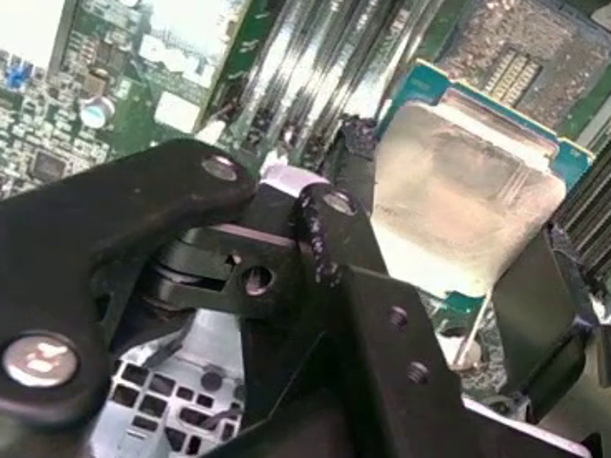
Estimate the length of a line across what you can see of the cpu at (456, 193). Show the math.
True size ≈ 4.1 cm
Edges: (375, 148), (532, 235)
Apparent size = √((532 - 375)² + (235 - 148)²) = 179 px
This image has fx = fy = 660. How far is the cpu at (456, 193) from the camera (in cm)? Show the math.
Depth = focal length × true size / apparent size = 660 × 4.1 / 179 = 15.1 cm
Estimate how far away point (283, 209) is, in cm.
11.5
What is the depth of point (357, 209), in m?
0.115
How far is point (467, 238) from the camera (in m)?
0.152
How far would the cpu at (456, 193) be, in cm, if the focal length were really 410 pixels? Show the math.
Depth = focal length × true size / apparent size = 410 × 4.1 / 179 = 9.4 cm
